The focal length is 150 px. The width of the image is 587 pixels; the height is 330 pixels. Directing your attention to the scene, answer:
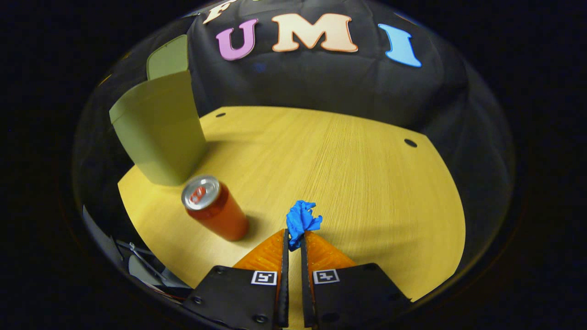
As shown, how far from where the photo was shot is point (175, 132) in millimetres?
238

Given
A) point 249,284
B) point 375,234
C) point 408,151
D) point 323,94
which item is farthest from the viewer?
point 323,94

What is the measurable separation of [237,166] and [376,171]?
1.038 feet

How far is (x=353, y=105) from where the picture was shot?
1.674 ft

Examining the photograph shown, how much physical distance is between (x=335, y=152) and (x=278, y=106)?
45.6 cm

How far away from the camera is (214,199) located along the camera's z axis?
0.468 ft

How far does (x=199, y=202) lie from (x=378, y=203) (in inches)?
10.98

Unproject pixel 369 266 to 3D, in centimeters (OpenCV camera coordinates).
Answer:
(4.9, 6.1, 6.9)

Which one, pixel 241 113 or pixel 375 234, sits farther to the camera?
pixel 241 113

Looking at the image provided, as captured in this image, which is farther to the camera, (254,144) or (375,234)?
(254,144)

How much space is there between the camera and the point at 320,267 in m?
0.081

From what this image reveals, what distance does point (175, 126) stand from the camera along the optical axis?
0.232m

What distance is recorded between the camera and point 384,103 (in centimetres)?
44.5

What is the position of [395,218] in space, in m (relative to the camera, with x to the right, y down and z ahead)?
(0.190, 0.079, 0.214)

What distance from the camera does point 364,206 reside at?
239 millimetres

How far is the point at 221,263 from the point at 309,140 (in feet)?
1.262

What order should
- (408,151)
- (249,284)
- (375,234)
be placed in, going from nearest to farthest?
(249,284) < (375,234) < (408,151)

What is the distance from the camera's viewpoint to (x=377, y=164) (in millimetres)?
319

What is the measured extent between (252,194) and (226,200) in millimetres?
116

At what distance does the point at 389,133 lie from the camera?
44.4 centimetres

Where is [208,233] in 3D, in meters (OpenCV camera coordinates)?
(-0.139, 0.103, 0.213)

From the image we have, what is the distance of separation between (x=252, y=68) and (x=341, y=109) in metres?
0.457

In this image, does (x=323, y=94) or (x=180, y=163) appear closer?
(x=180, y=163)
